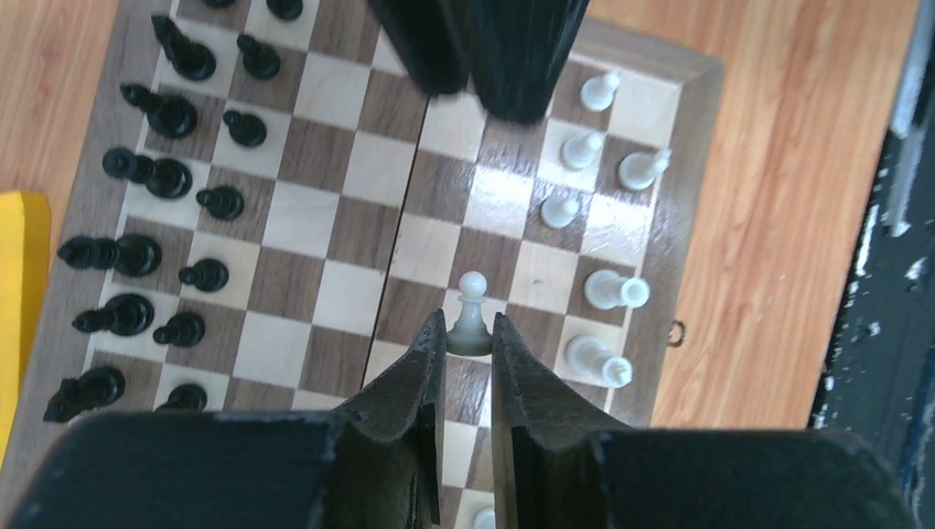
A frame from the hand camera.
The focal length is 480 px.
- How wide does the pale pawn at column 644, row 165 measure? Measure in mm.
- Approximately 17 mm.
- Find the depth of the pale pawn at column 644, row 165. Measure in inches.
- The camera is 8.7 in from the pale pawn at column 644, row 165.
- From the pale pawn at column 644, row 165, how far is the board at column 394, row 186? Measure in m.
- Looks like 0.116 m.
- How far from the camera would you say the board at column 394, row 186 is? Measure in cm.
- About 22.3 cm from the camera.
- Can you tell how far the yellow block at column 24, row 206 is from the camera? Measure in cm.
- Estimated at 21.6 cm.
